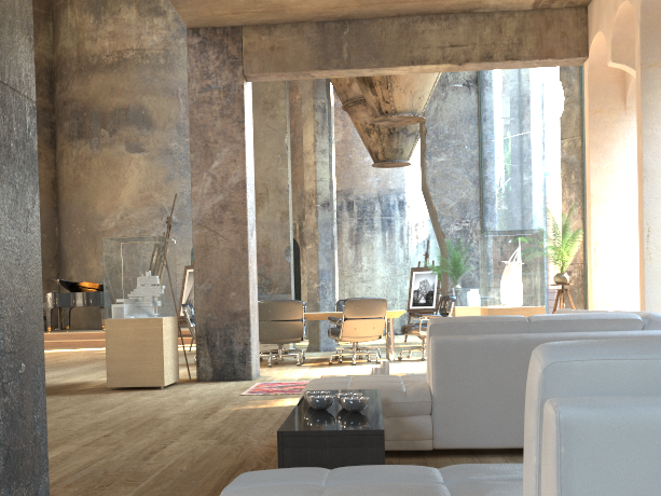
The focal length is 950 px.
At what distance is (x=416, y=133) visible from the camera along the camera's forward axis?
19.6 m

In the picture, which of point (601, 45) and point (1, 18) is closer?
point (1, 18)

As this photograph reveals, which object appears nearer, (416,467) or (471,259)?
(416,467)

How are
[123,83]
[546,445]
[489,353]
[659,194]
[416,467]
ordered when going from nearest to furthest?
[546,445] < [416,467] < [489,353] < [659,194] < [123,83]

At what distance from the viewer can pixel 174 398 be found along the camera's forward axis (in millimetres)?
8393

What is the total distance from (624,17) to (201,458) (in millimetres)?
6370

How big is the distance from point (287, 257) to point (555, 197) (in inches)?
595

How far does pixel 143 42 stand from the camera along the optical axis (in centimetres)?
2429

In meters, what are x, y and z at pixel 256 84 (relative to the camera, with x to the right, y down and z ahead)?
(-1.36, -2.95, 17.50)

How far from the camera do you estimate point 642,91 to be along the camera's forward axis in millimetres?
8375

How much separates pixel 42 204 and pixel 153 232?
3656mm

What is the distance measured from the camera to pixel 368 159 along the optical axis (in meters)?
23.9

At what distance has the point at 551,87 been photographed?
17646 millimetres

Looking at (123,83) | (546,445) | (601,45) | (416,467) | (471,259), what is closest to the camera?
(546,445)

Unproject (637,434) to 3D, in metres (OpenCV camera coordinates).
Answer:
(0.51, 0.31, 1.59)

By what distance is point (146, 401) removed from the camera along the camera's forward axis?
8156 mm

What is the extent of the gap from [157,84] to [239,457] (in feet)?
66.9

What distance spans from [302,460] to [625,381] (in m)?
1.70

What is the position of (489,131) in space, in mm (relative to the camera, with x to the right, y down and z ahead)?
(4342, -3180, 26713)

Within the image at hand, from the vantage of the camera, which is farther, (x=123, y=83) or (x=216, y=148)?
(x=123, y=83)

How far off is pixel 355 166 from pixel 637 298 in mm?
14151

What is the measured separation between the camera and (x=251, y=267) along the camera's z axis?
1056 centimetres

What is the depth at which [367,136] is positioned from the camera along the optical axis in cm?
1959
